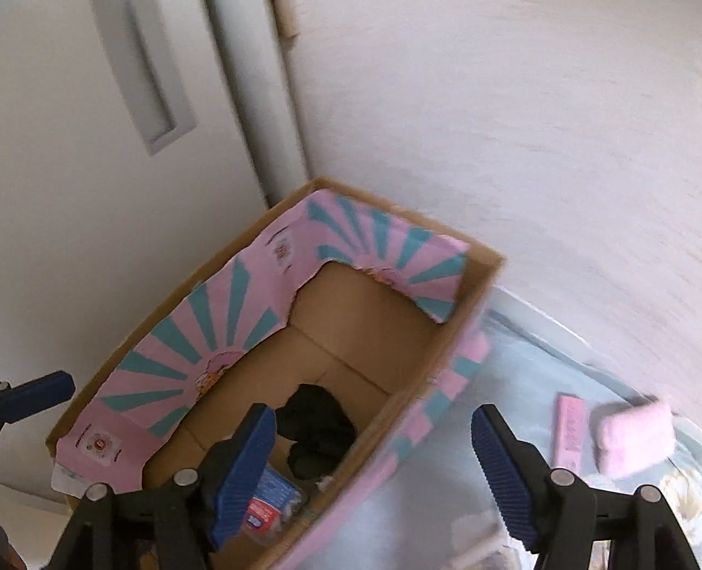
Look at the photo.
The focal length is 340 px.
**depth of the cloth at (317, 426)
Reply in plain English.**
It's 8.5 in away.

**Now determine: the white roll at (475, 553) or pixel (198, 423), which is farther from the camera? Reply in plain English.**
That would be pixel (198, 423).

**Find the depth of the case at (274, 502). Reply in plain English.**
It's roughly 7.2 in from the lens.

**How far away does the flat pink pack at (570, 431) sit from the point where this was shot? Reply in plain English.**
About 7.6 in.

